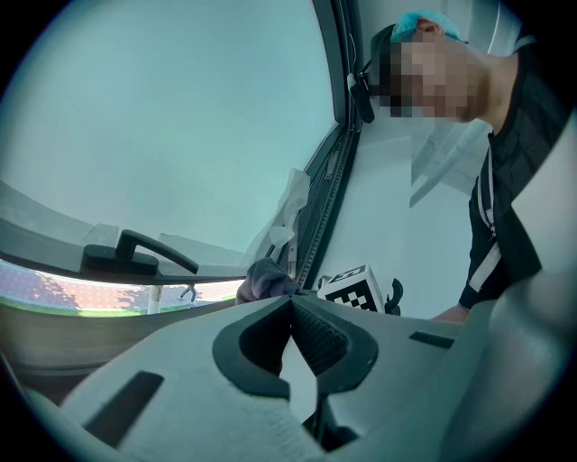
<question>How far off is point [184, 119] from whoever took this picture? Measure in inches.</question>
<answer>5.6 in.</answer>
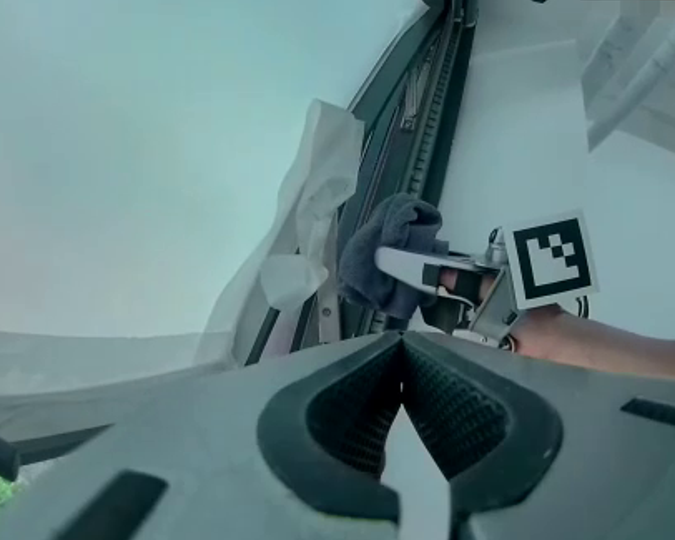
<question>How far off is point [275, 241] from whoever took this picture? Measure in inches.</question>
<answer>12.6 in.</answer>
